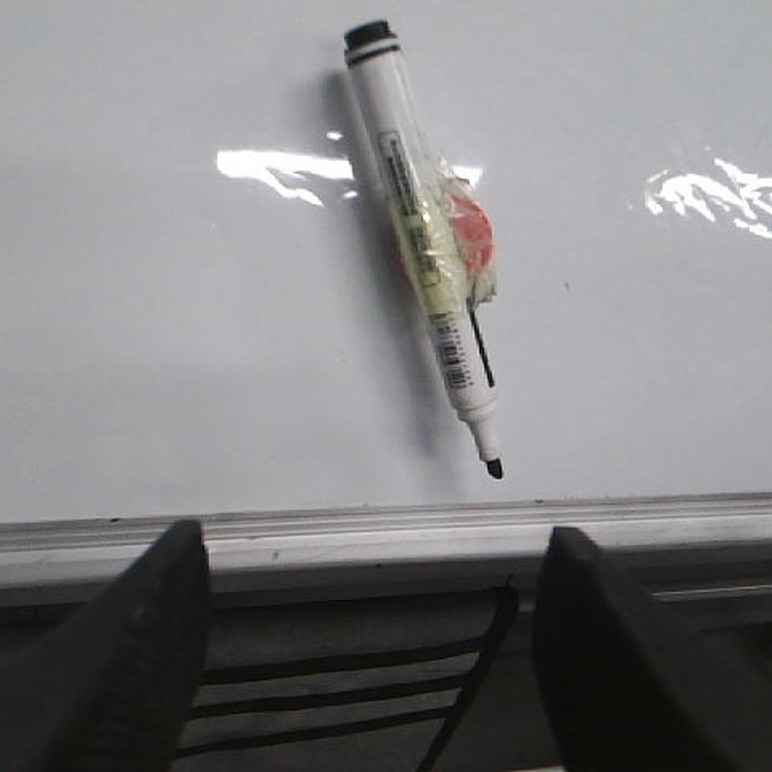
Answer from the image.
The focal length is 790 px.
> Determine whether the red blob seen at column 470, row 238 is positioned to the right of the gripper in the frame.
Yes
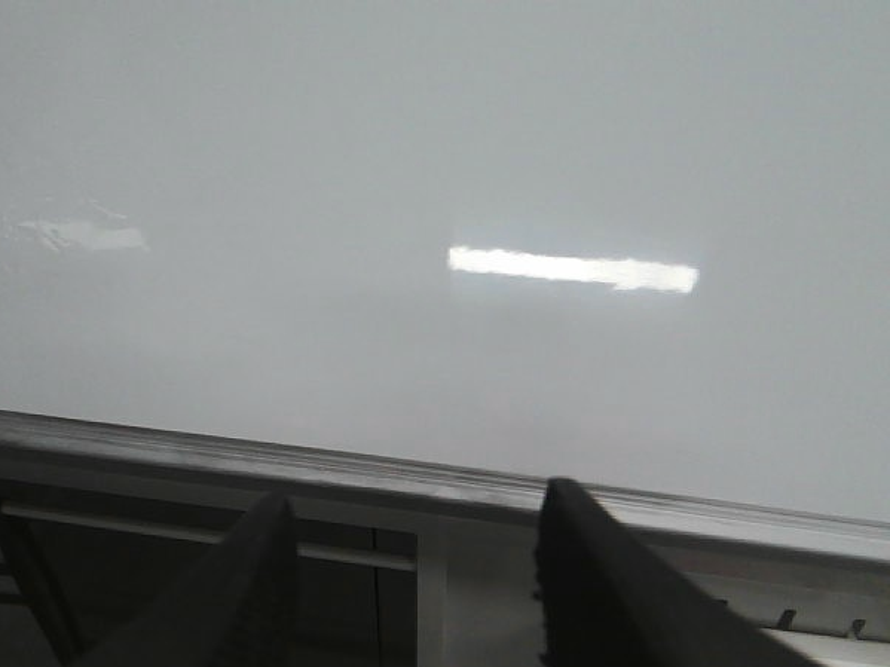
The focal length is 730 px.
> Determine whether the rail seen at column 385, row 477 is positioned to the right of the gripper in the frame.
No
